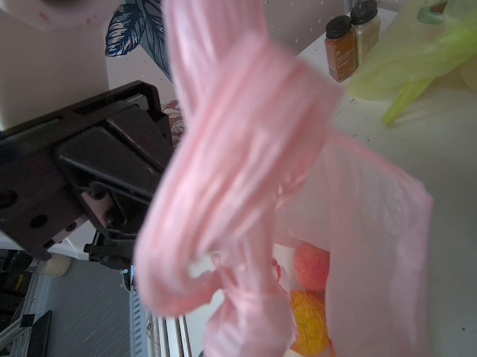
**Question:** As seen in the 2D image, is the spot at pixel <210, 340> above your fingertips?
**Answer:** no

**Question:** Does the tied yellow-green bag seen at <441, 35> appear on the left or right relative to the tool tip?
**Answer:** right

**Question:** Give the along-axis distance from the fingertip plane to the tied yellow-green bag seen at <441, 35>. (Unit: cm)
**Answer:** about 20.8 cm

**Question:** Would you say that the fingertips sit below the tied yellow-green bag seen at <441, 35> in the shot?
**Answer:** yes

